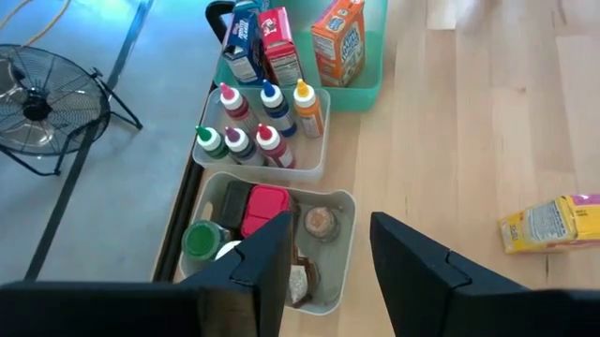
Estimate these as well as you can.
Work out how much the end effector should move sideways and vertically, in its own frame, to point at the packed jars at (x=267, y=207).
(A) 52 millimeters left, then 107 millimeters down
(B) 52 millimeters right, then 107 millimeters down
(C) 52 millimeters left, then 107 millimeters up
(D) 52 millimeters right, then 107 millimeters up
A
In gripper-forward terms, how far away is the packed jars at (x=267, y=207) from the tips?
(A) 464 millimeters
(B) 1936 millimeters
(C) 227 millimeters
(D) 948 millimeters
C
